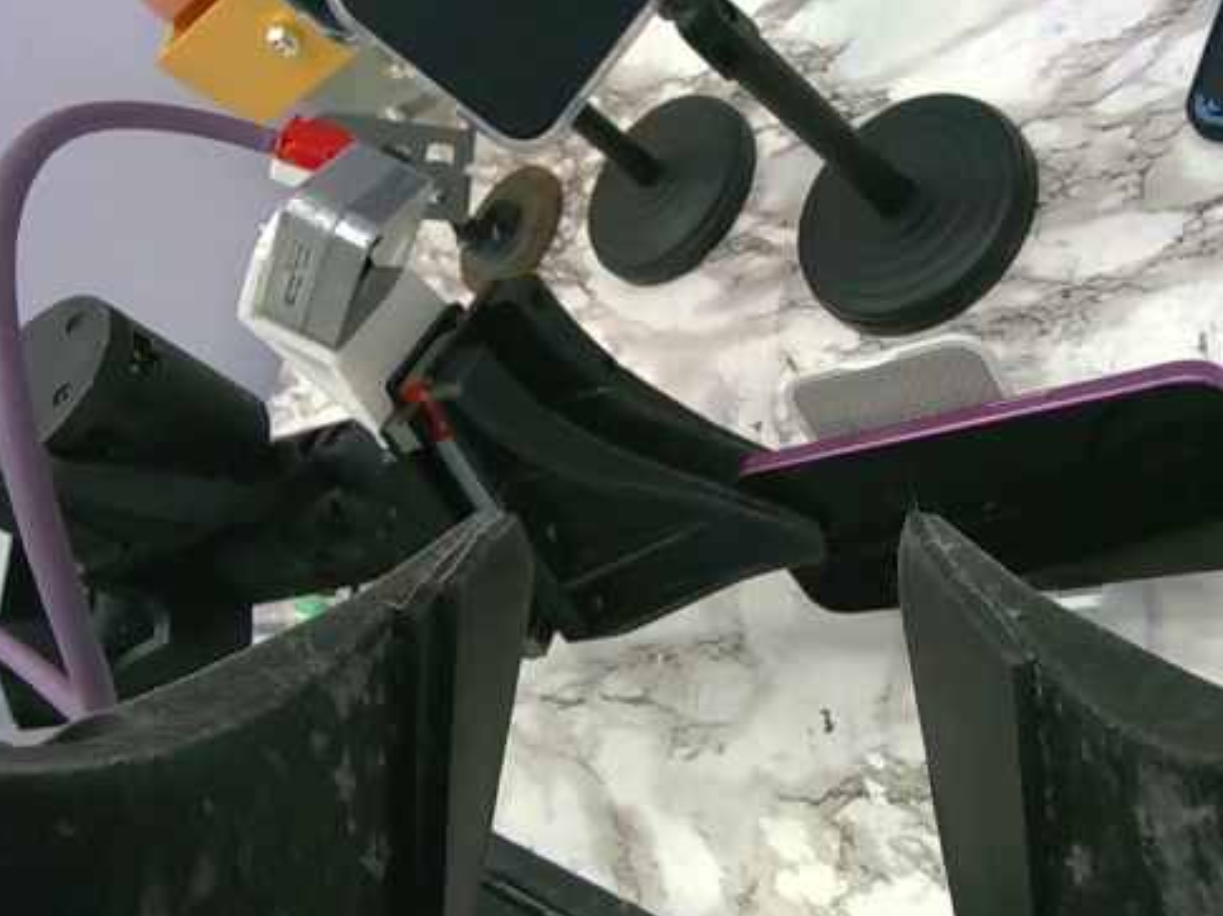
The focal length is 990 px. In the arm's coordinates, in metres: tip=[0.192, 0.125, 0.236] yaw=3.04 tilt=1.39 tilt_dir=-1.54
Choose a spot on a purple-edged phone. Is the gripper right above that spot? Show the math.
Purple-edged phone: pixel (1123, 478)
Spot straight below the gripper: (1170, 731)
Offset right in the image: about 0.024 m, ignoring height (the point only appears left of the landing spot because of the viewpoint)
Offset up in the image: about 0.051 m
Image right, in the arm's axes = (cos(yaw), sin(yaw)) = (cos(3.04), sin(3.04)) = (-0.995, 0.101)
Image up, in the arm's axes = (-sin(yaw), cos(yaw)) = (-0.101, -0.995)
Move = offset right * image right + offset up * image up = 0.024 * (-0.995, 0.101) + 0.051 * (-0.101, -0.995) = (-0.029, -0.048) m
New position = tip + move = (0.192, 0.125) + (-0.029, -0.048) = (0.163, 0.077) m
Distance to move = sqrt((-0.029)^2 + (-0.048)^2) = 0.056 m
Lined up (within 0.02 m)? 0.056 >= 0.02, so no
